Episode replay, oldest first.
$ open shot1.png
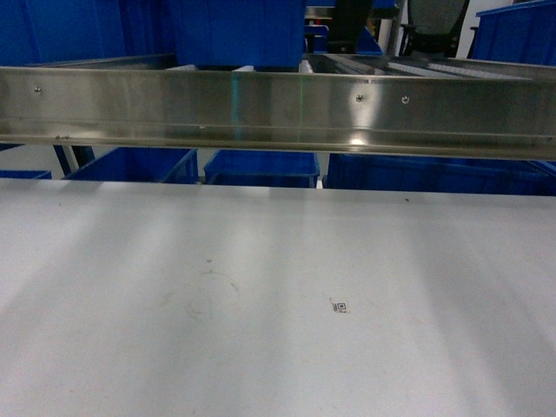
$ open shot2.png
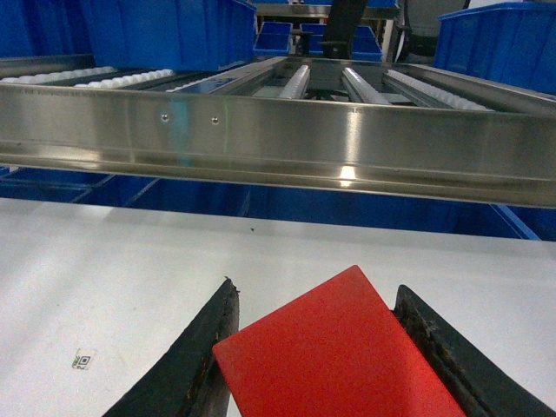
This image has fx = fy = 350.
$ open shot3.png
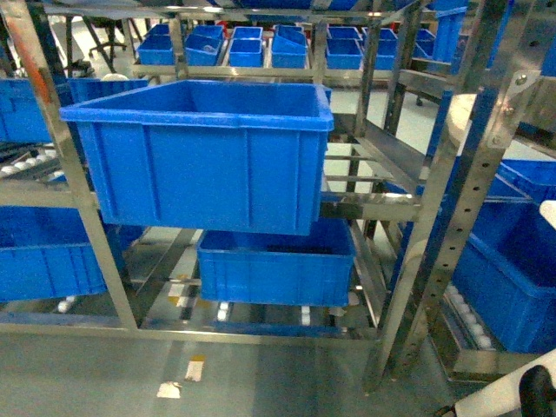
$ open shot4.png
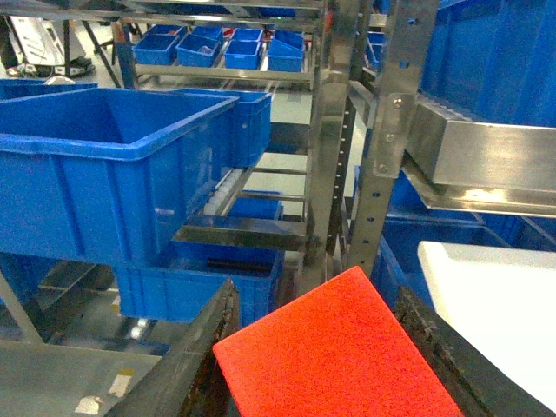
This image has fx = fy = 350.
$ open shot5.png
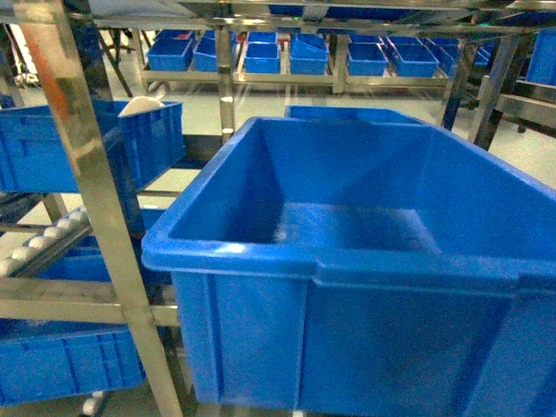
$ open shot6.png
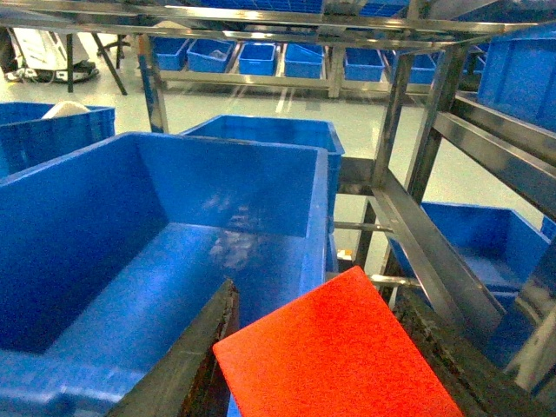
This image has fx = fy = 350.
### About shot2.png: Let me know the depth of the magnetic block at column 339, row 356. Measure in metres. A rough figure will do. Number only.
0.07

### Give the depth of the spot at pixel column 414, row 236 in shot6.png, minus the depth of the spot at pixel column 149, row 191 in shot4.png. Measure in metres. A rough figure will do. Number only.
0.31

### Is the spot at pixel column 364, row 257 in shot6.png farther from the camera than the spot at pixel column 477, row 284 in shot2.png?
Yes.

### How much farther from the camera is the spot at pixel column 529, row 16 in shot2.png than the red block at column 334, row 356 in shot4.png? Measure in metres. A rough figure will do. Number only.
0.65

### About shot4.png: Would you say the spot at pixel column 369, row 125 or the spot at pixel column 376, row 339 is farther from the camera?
spot at pixel column 369, row 125

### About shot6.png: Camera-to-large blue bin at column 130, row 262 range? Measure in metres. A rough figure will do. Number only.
0.55

